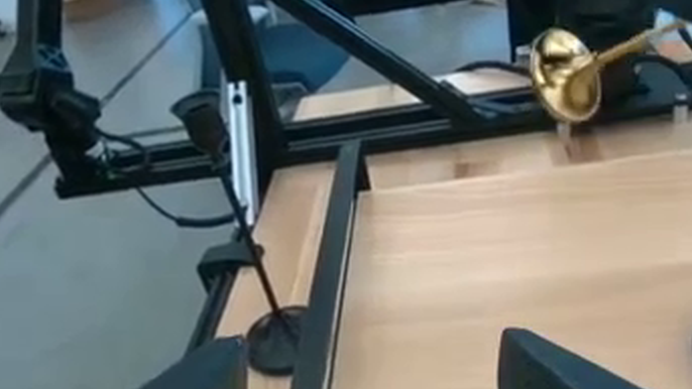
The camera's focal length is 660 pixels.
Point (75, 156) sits 75.3 centimetres from the camera.
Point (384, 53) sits 65.9 centimetres from the camera.
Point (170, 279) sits 199.6 centimetres from the camera.
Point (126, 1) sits 521.9 centimetres from the camera.
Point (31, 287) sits 211.8 centimetres from the camera.
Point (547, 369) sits 8.8 centimetres from the camera.
